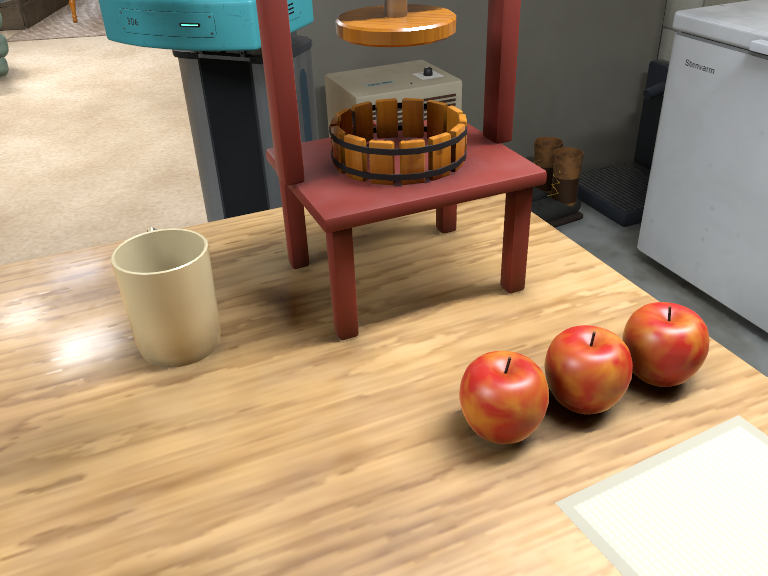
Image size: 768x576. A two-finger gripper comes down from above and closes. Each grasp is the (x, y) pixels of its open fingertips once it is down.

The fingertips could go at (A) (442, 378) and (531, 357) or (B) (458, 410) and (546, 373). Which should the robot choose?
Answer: B

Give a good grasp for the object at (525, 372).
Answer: [[449, 387], [560, 398]]

